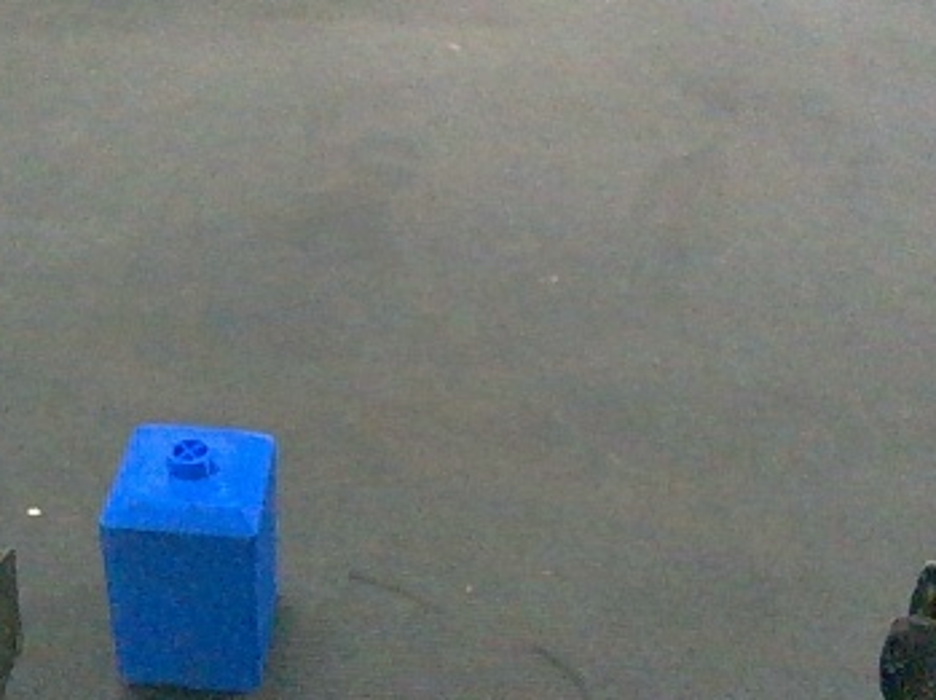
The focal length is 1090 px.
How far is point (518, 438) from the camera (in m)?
0.461
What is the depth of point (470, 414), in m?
0.475
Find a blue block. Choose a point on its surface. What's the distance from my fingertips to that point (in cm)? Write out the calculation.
Where the fingertips would meet: pixel (466, 549), depth ≈ 10.0 cm
Blue block: pixel (191, 556), depth ≈ 31.2 cm
Ahead = object depth - fingertip depth = 31.2 - 10.0 = 21.2 cm
Right of the fingertips ≈ -6.1 cm
Down from the fingertips ≈ 5.0 cm
Total distance = sqrt(ahead^2 + right^2 + down^2) = sqrt(21.2^2 + (-6.1)^2 + 5.0^2) = 22.6 cm
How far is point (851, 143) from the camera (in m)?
0.796
